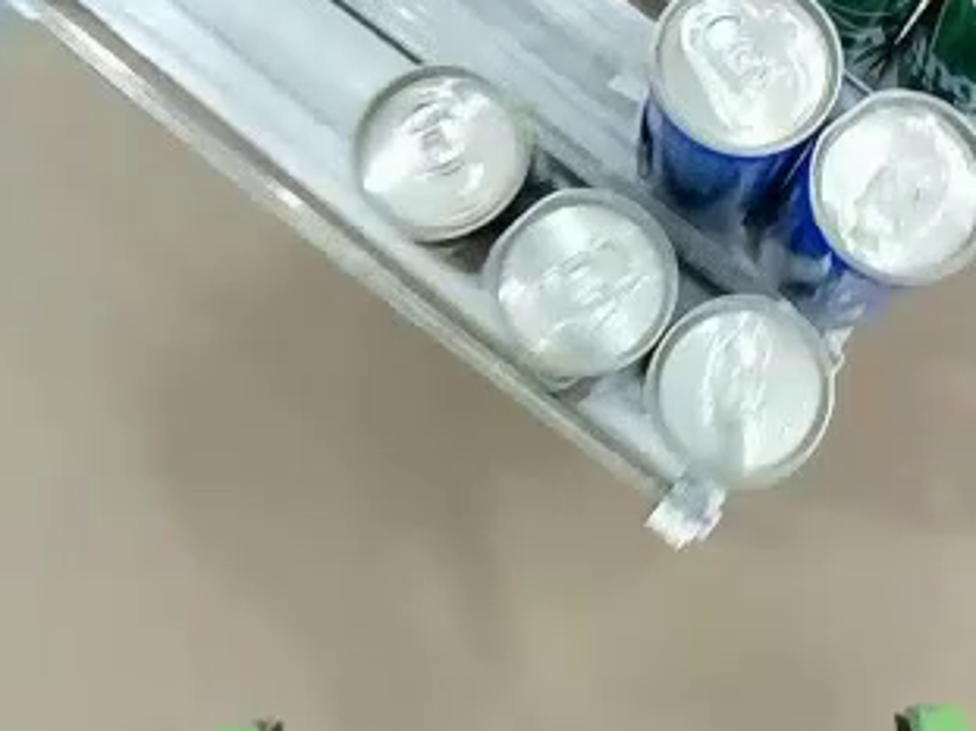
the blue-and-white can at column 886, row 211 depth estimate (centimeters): 29
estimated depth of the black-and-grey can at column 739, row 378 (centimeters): 31
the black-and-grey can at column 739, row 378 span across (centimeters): 5
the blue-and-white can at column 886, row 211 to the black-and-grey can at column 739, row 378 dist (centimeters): 6
